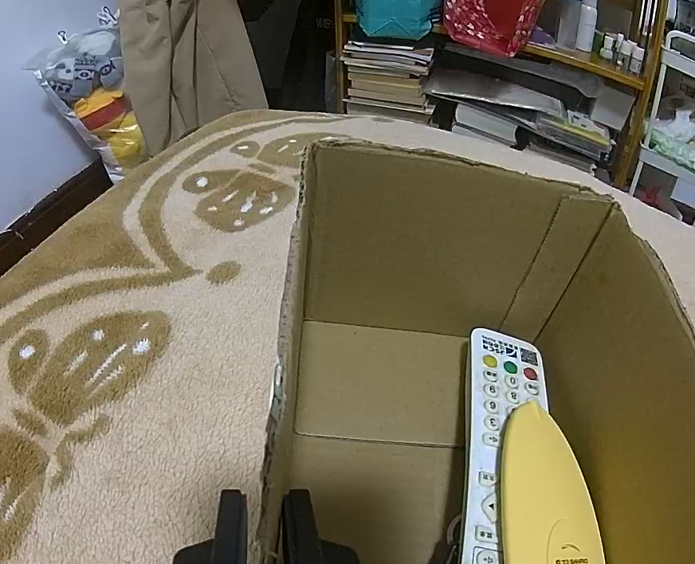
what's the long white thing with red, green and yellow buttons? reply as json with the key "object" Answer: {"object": "remote control"}
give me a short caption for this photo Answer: a gripper at the edge of an open box
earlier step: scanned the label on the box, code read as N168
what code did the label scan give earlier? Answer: the label scan gave the code N168.
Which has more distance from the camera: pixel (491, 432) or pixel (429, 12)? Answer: Pixel (429, 12)
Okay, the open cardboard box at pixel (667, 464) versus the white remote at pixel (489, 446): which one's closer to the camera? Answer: The open cardboard box
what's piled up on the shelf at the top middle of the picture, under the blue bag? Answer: a stack of books and papers
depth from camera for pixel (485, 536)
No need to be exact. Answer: ~157 mm
